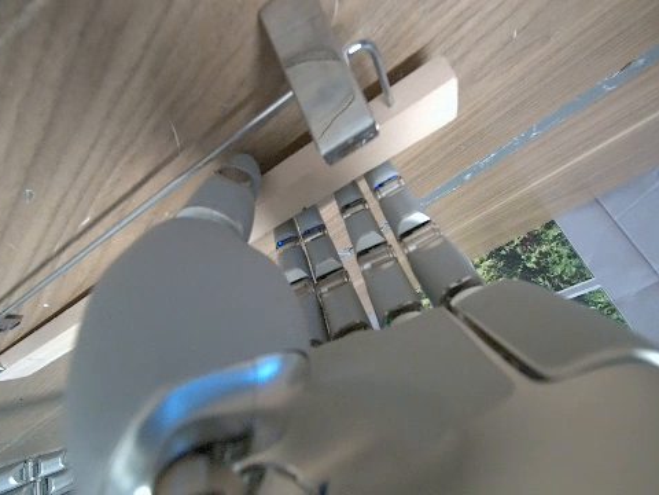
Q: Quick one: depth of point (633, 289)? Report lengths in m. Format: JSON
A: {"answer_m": 0.387}
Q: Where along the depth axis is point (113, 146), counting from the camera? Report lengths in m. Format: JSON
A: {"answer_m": 0.112}
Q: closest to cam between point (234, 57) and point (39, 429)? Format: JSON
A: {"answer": "point (234, 57)"}
